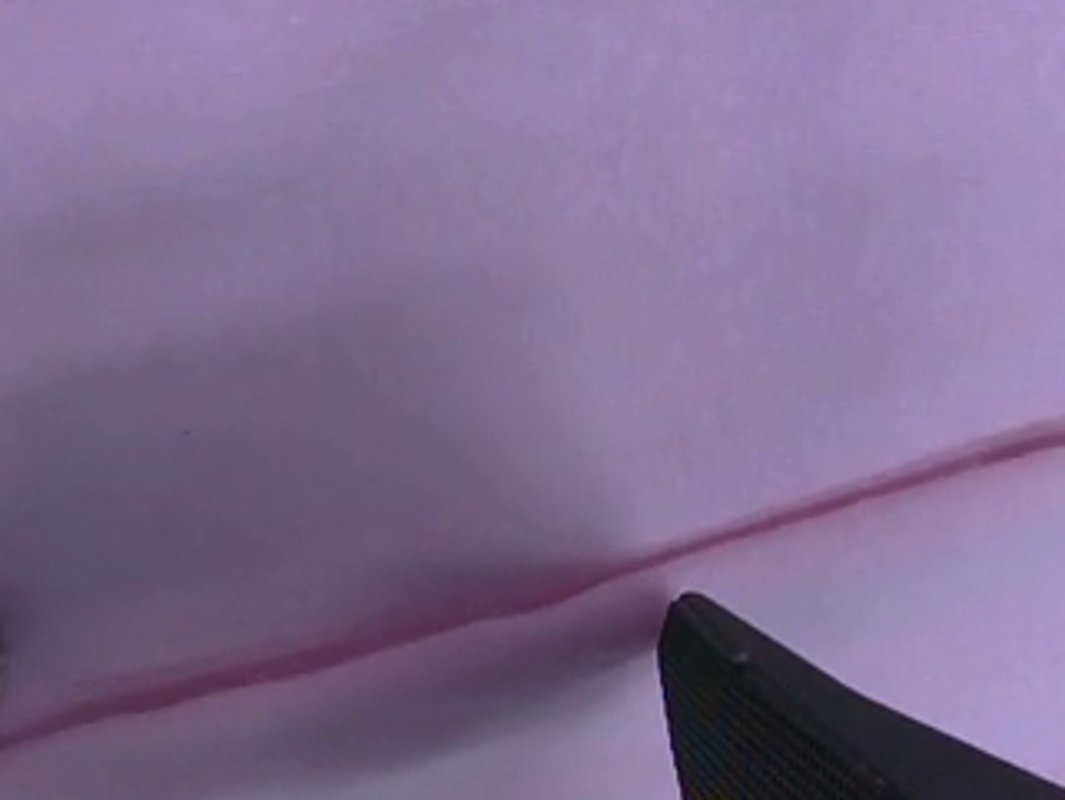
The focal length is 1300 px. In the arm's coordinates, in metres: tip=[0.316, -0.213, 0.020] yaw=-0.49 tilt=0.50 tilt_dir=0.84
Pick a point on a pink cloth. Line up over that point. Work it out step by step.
Pink cloth: at (233, 157)
Where the gripper would land: (310, 605)
Error right in the picture ≈ -0.007 m
Error up in the picture ≈ 0.052 m
Picture right, in the arm's axes = (cos(yaw), sin(yaw)) = (cos(-0.49), sin(-0.49)) = (0.882, -0.471)
Picture up, in the arm's axes = (-sin(yaw), cos(yaw)) = (0.471, 0.882)
Move = error right · picture right + error up · picture up = -0.007 · (0.882, -0.471) + 0.052 · (0.471, 0.882) = (0.018, 0.049) m
Goal = tip + move = (0.316, -0.213) + (0.018, 0.049) = (0.334, -0.164) m
Length of the move = √(0.018² + 0.049²) = 0.052 m
Already lined up (within 0.02 m)? 0.052 ≥ 0.02, so no
